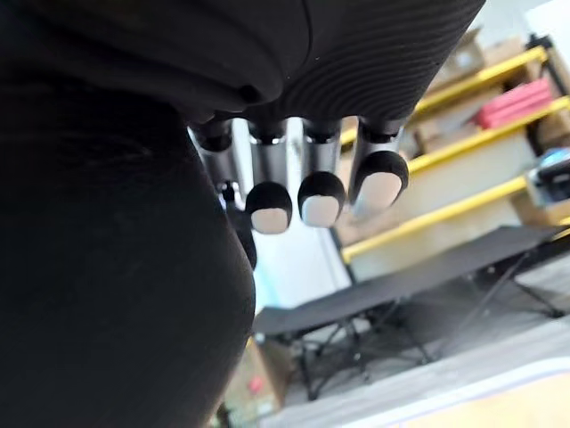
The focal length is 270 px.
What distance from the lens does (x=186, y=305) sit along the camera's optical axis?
0.223 feet

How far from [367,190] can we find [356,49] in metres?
0.06

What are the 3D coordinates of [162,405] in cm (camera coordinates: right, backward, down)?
(-2.7, -6.3, 4.2)

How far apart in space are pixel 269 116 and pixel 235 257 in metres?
0.05

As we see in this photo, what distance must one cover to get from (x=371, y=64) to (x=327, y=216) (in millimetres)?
63

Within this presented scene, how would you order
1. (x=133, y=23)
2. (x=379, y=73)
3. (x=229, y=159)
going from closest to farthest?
(x=133, y=23)
(x=379, y=73)
(x=229, y=159)

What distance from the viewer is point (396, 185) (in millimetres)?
104

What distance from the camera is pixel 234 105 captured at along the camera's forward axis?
62mm

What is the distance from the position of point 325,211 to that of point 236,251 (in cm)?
5.3

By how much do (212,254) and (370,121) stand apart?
0.07m

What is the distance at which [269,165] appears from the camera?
0.11 m

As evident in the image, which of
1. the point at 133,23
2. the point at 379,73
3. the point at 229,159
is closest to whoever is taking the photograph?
the point at 133,23

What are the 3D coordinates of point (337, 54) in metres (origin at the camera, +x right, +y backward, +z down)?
(0.013, -0.062, -0.039)

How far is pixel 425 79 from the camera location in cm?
7.1

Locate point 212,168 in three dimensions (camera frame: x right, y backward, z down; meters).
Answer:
(-0.027, -0.109, -0.023)

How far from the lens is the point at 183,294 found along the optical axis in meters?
0.07

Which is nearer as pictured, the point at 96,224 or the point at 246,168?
the point at 96,224

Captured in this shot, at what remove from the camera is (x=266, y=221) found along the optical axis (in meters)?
0.11

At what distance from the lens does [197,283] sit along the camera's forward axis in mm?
68

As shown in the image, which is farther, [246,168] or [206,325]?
[246,168]

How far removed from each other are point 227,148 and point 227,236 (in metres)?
0.05

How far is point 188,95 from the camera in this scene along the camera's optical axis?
5.5 centimetres

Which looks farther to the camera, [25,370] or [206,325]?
[206,325]
